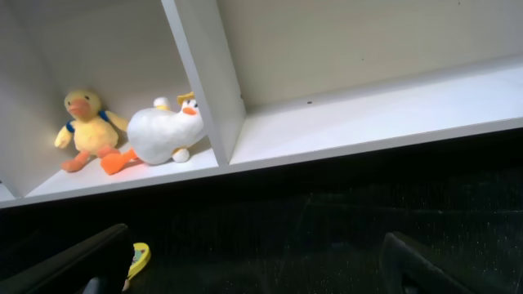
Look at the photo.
lateral move to align with the yellow duck plush seen at 90,127 = 28 centimeters to the left
the white bird plush seen at 164,131 lateral offset from the fingertips = 13 centimeters to the left
end effector to the white bird plush seen at 164,131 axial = 24 centimeters
lens-to-yellow duck plush seen at 90,127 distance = 43 centimeters
